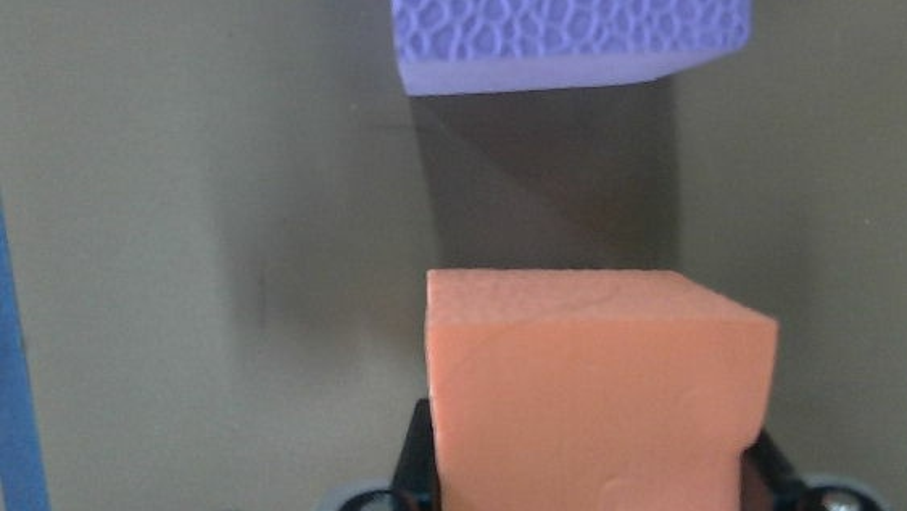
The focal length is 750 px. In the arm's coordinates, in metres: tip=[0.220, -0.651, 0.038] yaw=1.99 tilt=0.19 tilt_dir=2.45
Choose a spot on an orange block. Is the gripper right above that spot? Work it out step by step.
Orange block: at (600, 394)
Where the gripper would land: (583, 436)
Error right in the image ≈ -0.004 m
Error up in the image ≈ 0.019 m
Image right, in the arm's axes = (cos(yaw), sin(yaw)) = (cos(1.99), sin(1.99)) = (-0.407, 0.913)
Image up, in the arm's axes = (-sin(yaw), cos(yaw)) = (-0.913, -0.407)
Move = error right × image right + error up × image up = -0.004 × (-0.407, 0.913) + 0.019 × (-0.913, -0.407) = (-0.016, -0.011) m
Target = tip + move = (0.220, -0.651) + (-0.016, -0.011) = (0.204, -0.662) m
Length of the move = √((-0.016)² + (-0.011)²) = 0.019 m
Lined up (within 0.02 m)? 0.019 < 0.02, so yes
